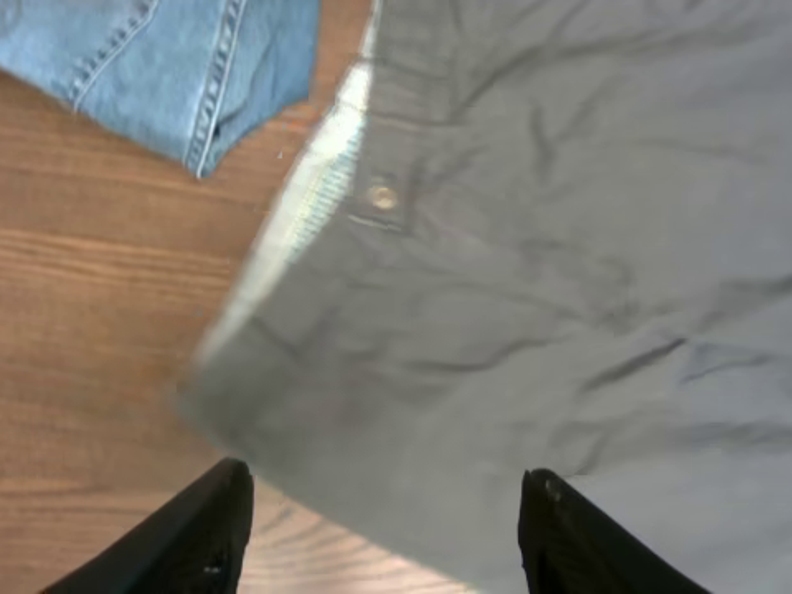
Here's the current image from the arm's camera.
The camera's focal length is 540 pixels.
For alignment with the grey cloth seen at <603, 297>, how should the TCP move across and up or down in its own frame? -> Right by 151mm, down by 94mm
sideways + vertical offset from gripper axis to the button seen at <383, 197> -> Left by 4mm, down by 26mm
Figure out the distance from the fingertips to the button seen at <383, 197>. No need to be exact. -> About 286mm
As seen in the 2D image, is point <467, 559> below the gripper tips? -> Yes
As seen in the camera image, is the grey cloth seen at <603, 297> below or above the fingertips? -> Above
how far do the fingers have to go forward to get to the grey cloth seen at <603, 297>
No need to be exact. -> About 269mm
